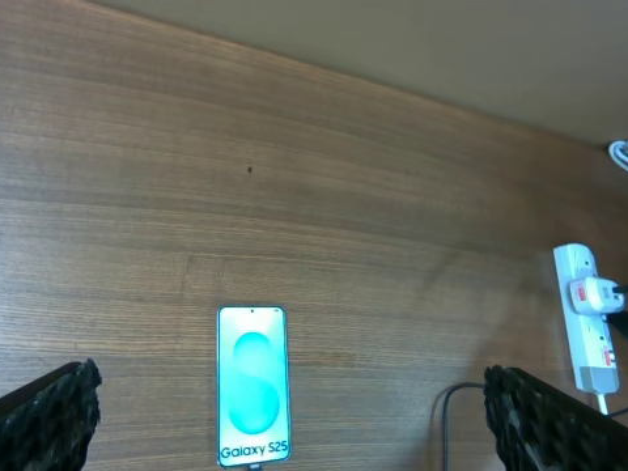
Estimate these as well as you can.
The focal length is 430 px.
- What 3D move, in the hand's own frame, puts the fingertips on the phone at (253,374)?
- Left: 4.4 cm, down: 22.9 cm and forward: 23.9 cm.
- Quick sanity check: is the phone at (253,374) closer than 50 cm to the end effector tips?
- Yes.
